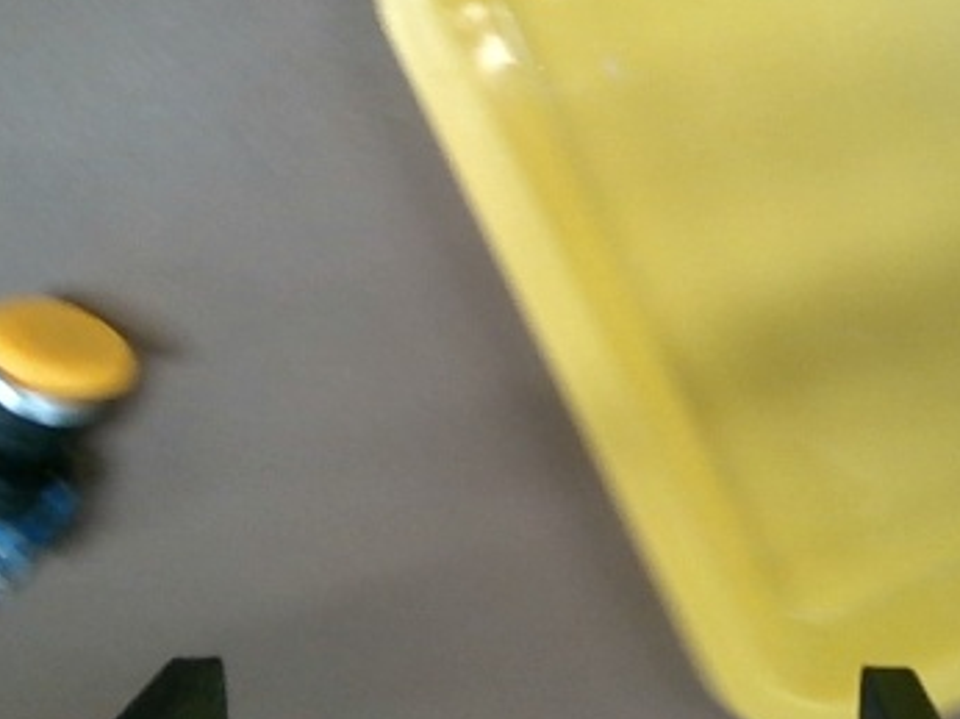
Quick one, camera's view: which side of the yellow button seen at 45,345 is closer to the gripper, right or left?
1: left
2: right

2

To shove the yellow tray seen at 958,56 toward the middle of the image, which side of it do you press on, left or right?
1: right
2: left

1

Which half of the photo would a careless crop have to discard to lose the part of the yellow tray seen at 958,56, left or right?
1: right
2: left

1

